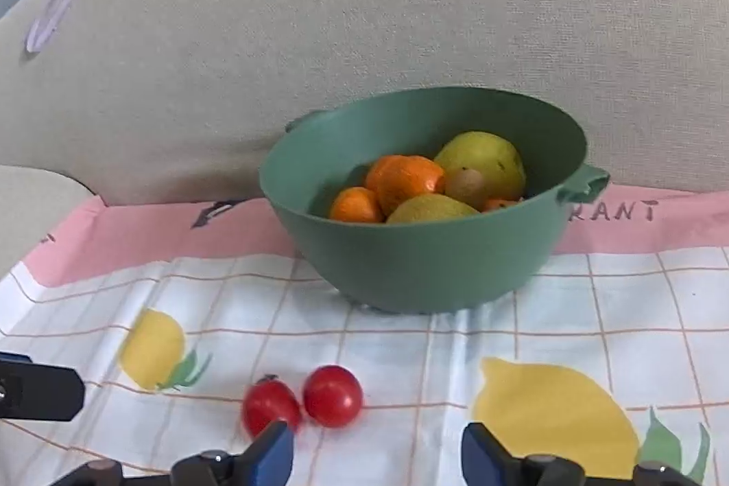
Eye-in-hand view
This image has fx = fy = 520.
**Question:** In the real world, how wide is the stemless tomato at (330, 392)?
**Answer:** 0.030 meters

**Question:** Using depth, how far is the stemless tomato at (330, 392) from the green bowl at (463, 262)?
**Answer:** 0.089 meters

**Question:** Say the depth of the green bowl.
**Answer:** 0.243 meters

